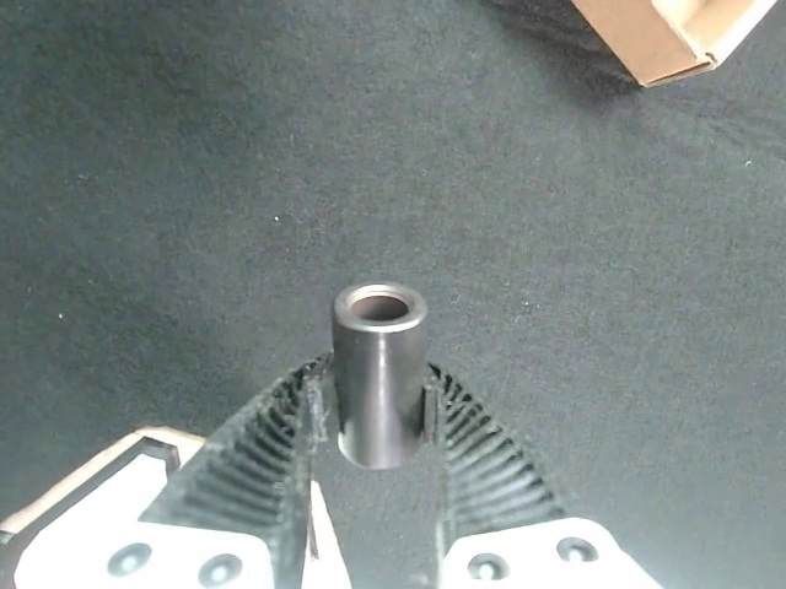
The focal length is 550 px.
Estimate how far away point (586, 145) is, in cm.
24.1
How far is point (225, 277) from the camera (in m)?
0.218
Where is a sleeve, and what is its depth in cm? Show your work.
Location: (378, 356)
Opposite edges: (380, 283), (390, 468)
Apparent size = sqrt((390 - 380)**2 + (468 - 283)**2) = 185 px
Actual size ~ 4.1 cm
Distance = focal length * actual size / apparent size = 550 * 4.1 / 185 = 12.2 cm
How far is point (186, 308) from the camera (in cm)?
21.7
